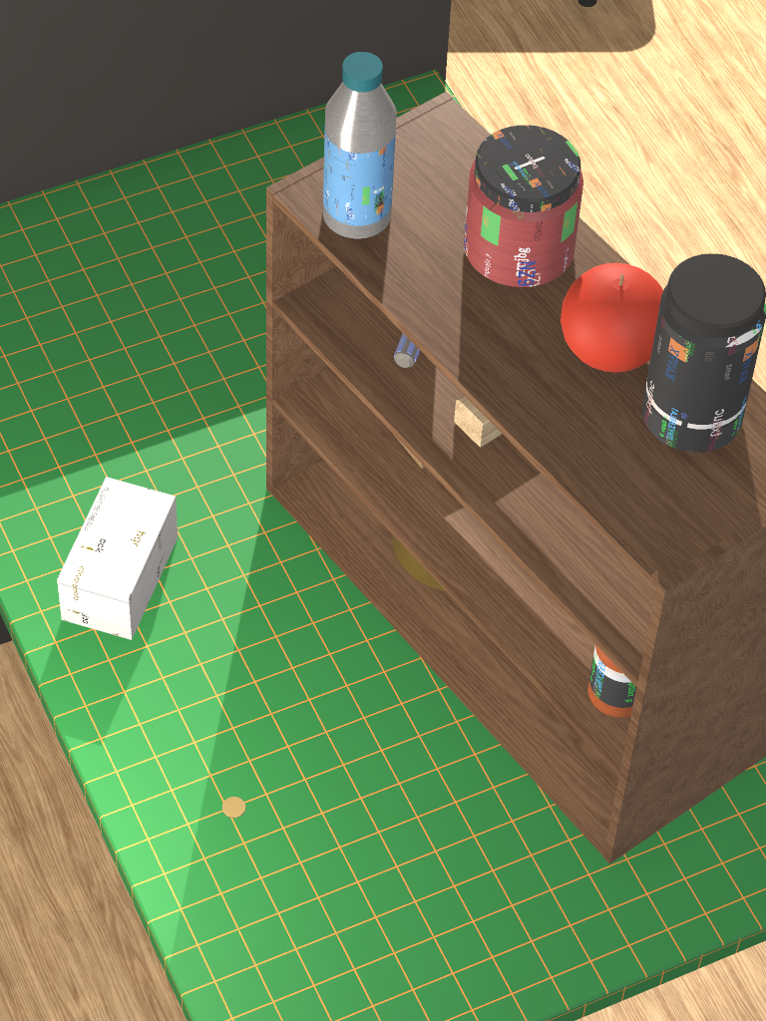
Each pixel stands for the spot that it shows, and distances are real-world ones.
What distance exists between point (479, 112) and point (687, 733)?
1.820 metres

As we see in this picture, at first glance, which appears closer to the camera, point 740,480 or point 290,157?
point 740,480

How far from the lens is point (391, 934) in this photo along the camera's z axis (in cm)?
227.4

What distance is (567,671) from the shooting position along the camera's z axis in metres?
2.265

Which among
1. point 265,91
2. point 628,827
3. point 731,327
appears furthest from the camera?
point 265,91

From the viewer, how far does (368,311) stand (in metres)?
2.314

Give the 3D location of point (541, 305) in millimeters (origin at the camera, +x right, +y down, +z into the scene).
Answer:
(123, -160, 2151)

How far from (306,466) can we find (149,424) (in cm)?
15.9

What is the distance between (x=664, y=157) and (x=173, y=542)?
5.129 feet

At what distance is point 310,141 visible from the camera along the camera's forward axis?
280.2 cm

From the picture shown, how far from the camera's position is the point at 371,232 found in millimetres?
2184

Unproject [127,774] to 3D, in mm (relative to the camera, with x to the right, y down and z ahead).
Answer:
(-218, 225, 2356)

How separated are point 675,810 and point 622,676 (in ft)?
0.641

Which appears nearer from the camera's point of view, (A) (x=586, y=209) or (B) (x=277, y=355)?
(B) (x=277, y=355)

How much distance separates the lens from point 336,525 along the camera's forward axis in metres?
2.507

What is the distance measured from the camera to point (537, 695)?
240.6cm

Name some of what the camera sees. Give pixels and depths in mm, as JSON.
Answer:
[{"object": "bottle", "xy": [359, 151], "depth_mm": 2105}, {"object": "box", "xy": [118, 557], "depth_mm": 2410}]

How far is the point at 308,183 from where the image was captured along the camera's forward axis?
2.219m
